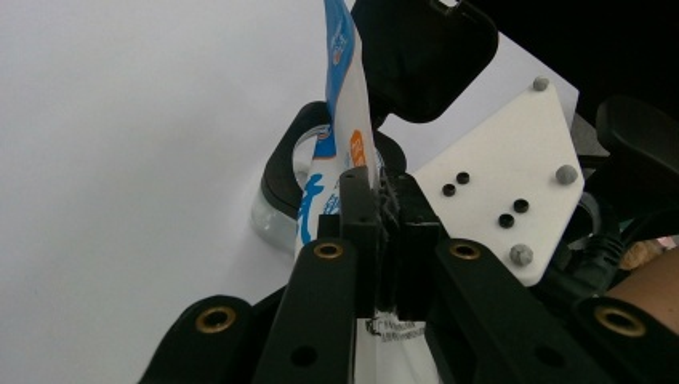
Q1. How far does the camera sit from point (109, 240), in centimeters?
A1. 21.8

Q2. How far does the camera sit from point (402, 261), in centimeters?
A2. 8.2

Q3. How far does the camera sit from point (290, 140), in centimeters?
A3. 19.5

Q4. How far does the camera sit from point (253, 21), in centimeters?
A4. 32.5

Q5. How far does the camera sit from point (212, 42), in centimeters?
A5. 30.0

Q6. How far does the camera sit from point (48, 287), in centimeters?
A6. 19.9

